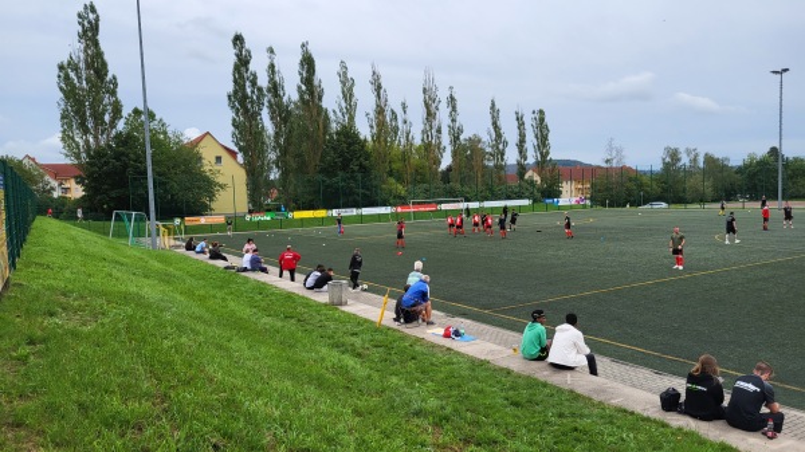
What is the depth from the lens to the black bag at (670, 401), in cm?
729.3
